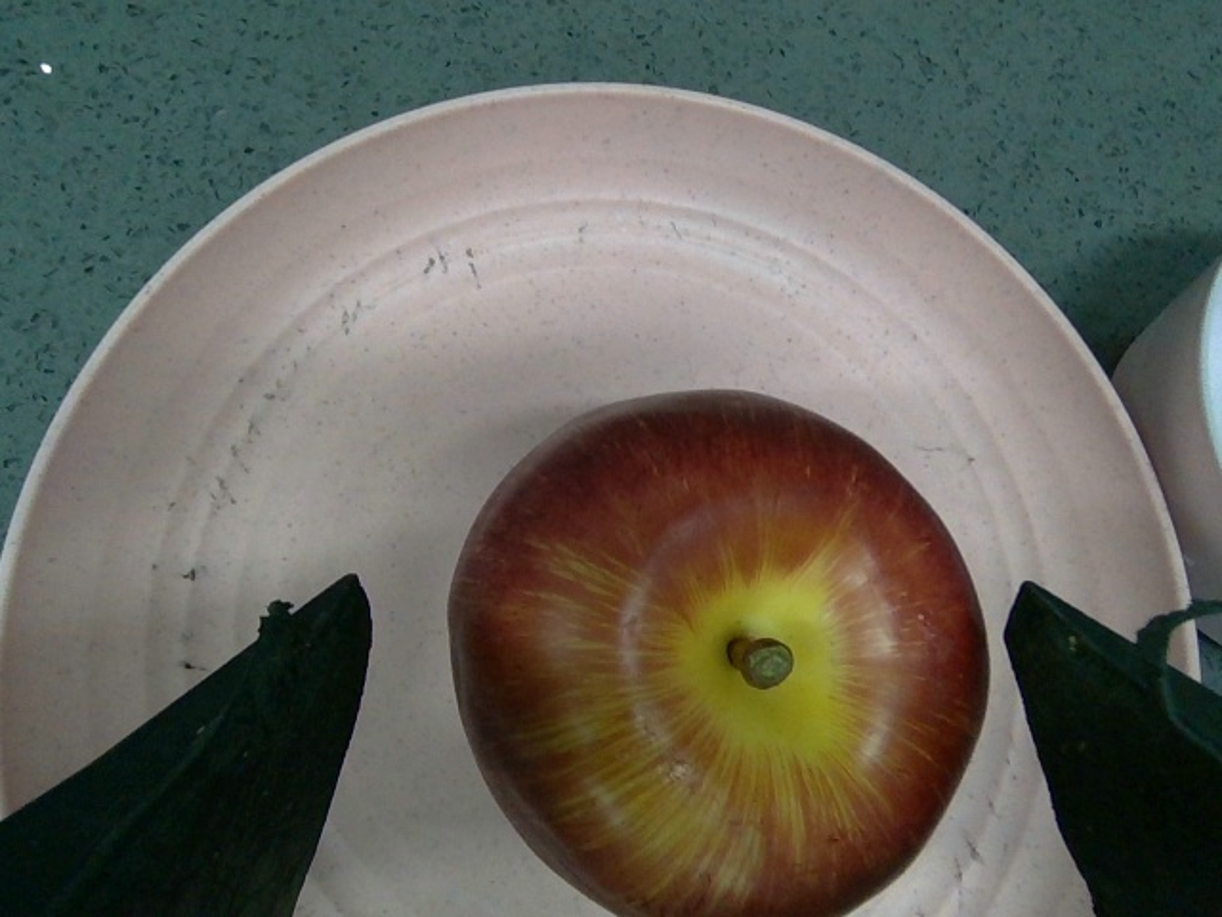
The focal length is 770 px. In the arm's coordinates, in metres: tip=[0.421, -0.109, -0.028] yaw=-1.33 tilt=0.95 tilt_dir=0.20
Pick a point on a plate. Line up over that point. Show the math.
Plate: pixel (302, 409)
Where the gripper would land: (686, 608)
Offset right in the image: about -0.074 m
Offset up in the image: about 0.053 m
Image right, in the arm's axes = (cos(yaw), sin(yaw)) = (cos(-1.33), sin(-1.33)) = (0.238, -0.971)
Image up, in the arm's axes = (-sin(yaw), cos(yaw)) = (0.971, 0.238)
Move = offset right * image right + offset up * image up = -0.074 * (0.238, -0.971) + 0.053 * (0.971, 0.238) = (0.034, 0.084) m
New position = tip + move = (0.421, -0.109) + (0.034, 0.084) = (0.455, -0.025) m
Distance to move = sqrt(0.034^2 + 0.084^2) = 0.091 m
Already lined up (within 0.02 m)? 0.091 >= 0.02, so no
